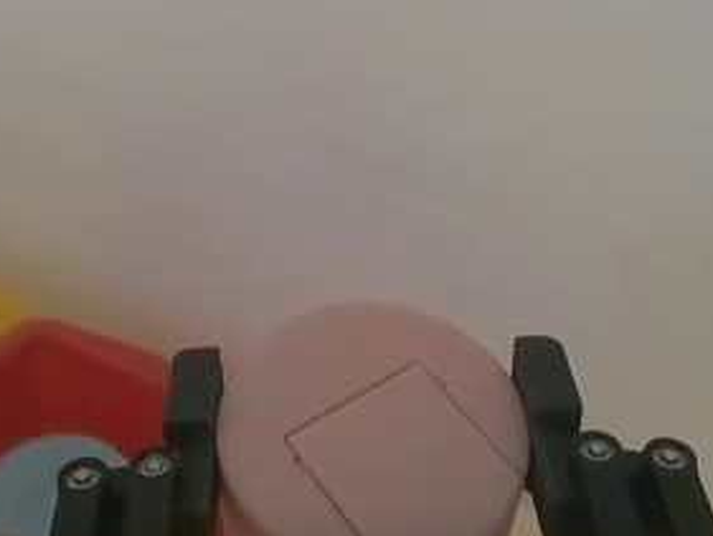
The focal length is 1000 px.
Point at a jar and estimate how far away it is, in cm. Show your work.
Location: (361, 461)
Edge pixels: (223, 460), (526, 434)
Size in the image = sqrt((526 - 223)**2 + (460 - 434)**2) = 304 px
Actual size ~ 4.7 cm
Distance = focal length * actual size / size in the image = 1000 * 4.7 / 304 = 15.5 cm
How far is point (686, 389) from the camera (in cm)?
33.5
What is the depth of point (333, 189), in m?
0.383
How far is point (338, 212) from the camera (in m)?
0.386
